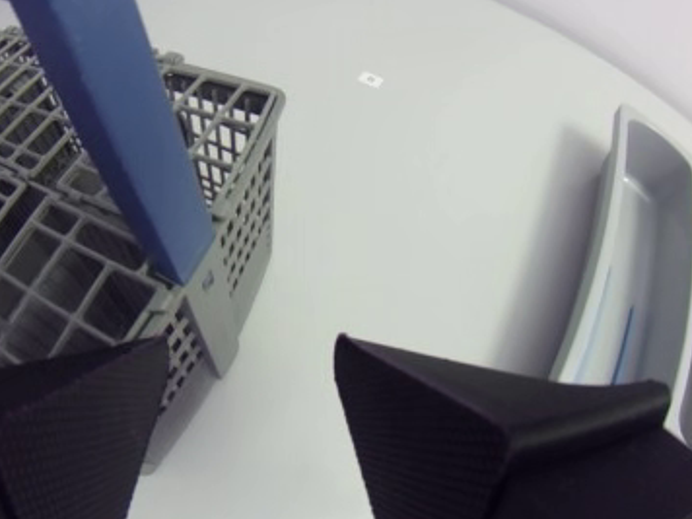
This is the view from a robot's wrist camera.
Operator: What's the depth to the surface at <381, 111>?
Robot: 32.6 cm
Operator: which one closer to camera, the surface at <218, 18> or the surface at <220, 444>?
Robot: The surface at <220, 444>
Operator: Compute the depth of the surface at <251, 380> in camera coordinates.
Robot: 21.8 cm
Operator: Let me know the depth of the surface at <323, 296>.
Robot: 24.7 cm
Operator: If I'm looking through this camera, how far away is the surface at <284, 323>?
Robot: 23.5 cm
